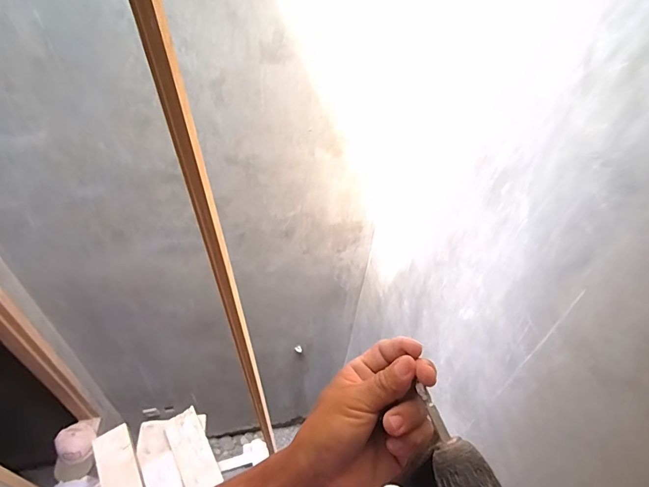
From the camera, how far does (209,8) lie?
3.070 feet

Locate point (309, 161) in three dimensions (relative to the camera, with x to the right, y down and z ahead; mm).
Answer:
(-53, -281, 1284)

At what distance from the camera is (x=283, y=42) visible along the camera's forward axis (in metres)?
1.021

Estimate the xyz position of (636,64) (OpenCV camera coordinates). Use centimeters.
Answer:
(39.0, -22.3, 46.9)

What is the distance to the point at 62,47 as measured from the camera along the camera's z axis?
0.926 metres

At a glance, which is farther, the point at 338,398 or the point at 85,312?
the point at 85,312

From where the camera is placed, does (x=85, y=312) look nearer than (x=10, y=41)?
No

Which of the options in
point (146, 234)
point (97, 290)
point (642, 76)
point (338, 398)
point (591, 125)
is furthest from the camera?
point (97, 290)

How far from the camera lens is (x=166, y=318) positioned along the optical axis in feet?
5.799

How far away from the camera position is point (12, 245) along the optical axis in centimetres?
131.4

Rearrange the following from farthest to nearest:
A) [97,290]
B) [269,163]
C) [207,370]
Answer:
[207,370], [97,290], [269,163]

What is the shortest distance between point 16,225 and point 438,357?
1415mm

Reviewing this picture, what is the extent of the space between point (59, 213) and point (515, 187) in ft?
4.563

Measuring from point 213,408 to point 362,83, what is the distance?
2.078 m

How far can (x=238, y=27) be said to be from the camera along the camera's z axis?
978mm

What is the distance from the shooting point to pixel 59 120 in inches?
41.56

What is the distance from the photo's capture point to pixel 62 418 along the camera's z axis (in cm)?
195.8

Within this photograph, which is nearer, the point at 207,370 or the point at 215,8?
the point at 215,8

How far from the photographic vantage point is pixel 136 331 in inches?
70.81

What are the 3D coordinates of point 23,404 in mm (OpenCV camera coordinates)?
(-1420, 762, 1774)

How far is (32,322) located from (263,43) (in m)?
1.560

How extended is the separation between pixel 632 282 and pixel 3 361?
2.128 m

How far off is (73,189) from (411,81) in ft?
3.714
